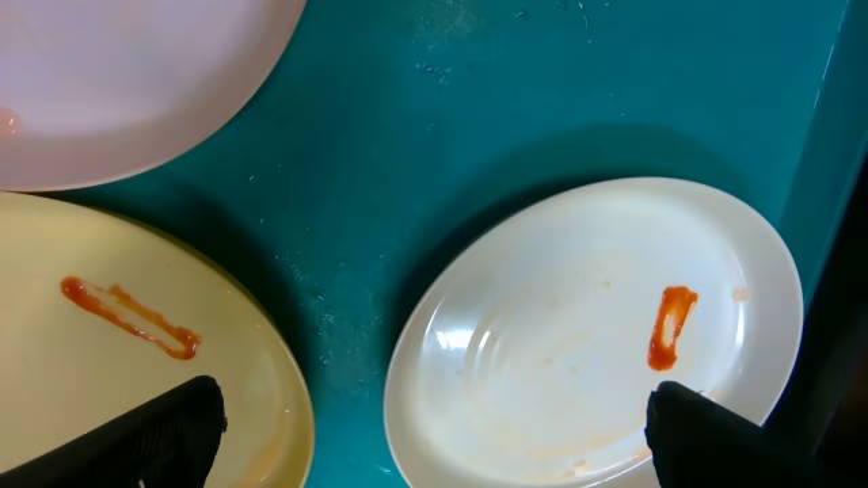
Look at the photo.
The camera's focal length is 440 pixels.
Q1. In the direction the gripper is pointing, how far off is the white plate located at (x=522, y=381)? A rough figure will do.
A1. 8 cm

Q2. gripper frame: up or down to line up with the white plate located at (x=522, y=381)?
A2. Down

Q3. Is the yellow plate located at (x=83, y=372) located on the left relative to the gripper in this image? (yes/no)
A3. Yes

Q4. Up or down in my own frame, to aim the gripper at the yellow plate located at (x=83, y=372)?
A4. Down

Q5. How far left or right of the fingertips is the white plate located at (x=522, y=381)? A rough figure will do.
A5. Right by 4 cm

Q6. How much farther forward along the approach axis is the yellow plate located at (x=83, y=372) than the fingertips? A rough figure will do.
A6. 6 cm

